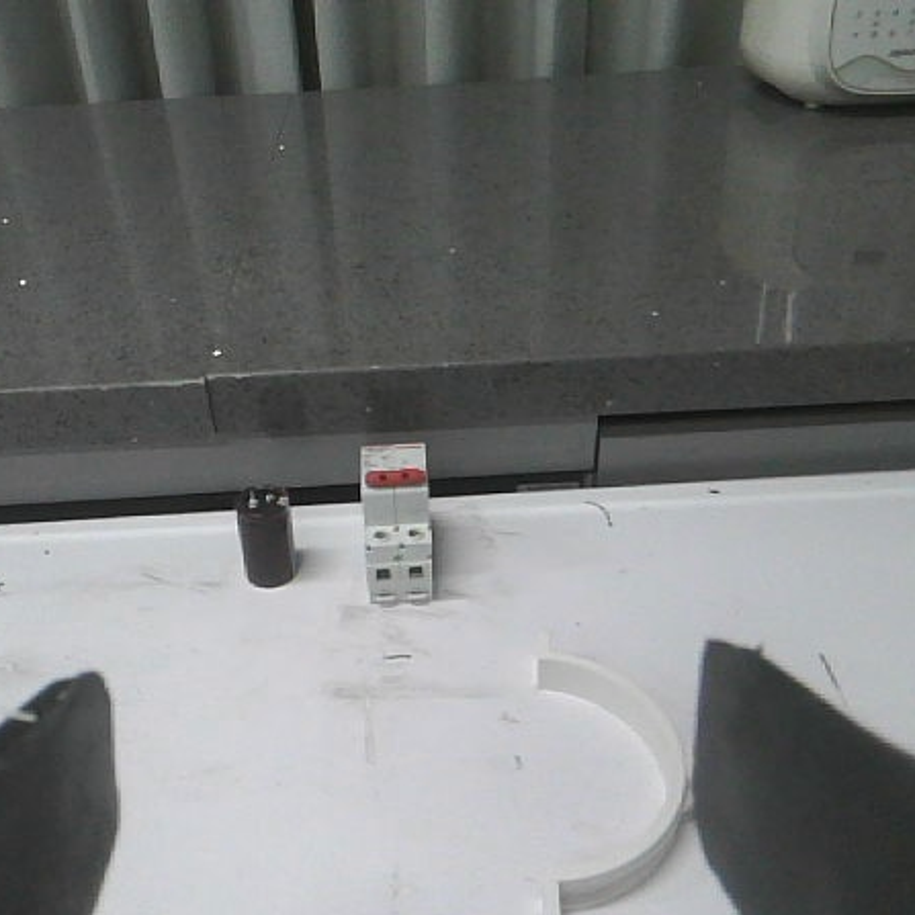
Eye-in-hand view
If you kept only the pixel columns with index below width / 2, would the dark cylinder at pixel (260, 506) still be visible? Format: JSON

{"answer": "yes"}

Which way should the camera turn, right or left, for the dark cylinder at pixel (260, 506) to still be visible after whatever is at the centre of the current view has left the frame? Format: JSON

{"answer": "left"}

